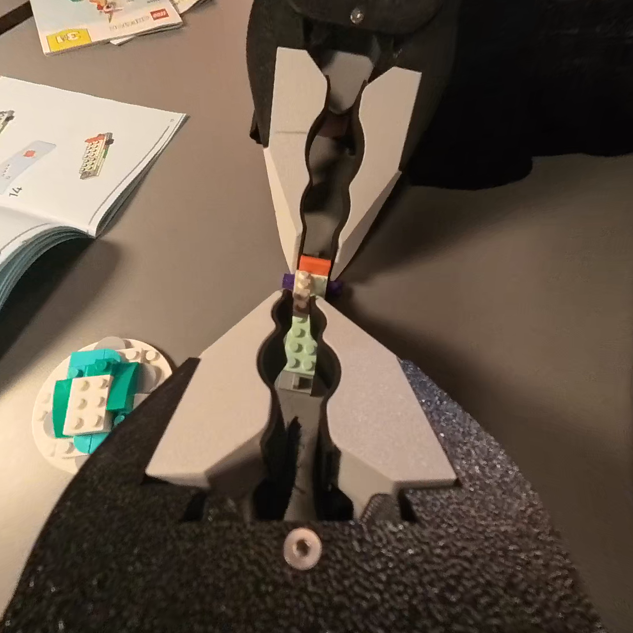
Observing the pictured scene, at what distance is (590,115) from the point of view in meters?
0.223

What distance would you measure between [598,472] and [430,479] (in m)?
0.136

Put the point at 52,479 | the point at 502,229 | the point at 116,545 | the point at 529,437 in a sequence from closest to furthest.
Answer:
1. the point at 116,545
2. the point at 52,479
3. the point at 529,437
4. the point at 502,229

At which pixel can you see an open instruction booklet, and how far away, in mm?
[46,159], 213 mm

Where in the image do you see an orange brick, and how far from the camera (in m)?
(313, 265), 0.167 m

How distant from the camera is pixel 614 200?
22.7 cm

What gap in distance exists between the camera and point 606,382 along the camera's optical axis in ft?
0.544

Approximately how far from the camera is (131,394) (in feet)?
0.447

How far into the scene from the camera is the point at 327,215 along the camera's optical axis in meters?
0.208

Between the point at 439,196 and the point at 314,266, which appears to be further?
the point at 439,196

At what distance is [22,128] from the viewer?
8.97 inches

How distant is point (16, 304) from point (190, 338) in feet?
0.331

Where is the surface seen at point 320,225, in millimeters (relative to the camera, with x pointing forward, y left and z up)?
(204, -1, 58)

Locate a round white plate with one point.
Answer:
(151, 361)

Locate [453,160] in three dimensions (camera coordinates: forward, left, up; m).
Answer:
(0.217, -0.089, 0.102)

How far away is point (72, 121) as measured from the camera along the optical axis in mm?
237

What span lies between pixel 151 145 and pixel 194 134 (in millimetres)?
32

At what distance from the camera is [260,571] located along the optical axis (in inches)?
1.77

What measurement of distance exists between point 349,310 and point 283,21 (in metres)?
0.134

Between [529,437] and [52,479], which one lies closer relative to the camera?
[52,479]
